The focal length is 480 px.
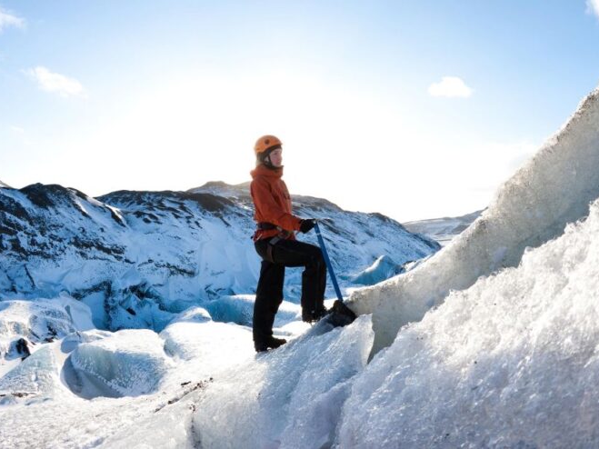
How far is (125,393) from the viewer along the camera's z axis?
6045 millimetres

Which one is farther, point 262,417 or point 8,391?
point 8,391

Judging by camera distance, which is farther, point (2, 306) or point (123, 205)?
point (123, 205)

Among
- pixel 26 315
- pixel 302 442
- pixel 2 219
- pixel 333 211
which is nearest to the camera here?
pixel 302 442

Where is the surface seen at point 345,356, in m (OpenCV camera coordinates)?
(0.26, 0.75, 2.69)

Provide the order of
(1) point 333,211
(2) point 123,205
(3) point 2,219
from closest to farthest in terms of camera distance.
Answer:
(3) point 2,219
(2) point 123,205
(1) point 333,211

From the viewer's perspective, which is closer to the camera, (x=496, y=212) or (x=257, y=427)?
(x=257, y=427)

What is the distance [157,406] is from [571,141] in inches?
140

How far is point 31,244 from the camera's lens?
16.7 metres

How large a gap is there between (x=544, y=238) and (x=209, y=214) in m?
24.7

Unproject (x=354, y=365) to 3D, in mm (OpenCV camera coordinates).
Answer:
(303, 776, 2623)

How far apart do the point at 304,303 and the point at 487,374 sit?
228 centimetres

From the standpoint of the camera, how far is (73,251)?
17598mm

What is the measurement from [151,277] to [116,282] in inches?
60.7

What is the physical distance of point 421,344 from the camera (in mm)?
2168

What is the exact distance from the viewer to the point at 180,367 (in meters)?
5.97

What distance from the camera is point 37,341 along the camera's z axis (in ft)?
31.0

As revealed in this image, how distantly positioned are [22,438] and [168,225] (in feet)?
64.2

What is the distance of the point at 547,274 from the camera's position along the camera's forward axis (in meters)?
1.98

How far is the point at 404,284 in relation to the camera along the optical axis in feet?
10.7

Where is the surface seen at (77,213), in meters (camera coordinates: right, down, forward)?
(-9.62, -0.49, 20.36)

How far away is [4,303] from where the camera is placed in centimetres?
1076

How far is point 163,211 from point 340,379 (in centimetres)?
2358
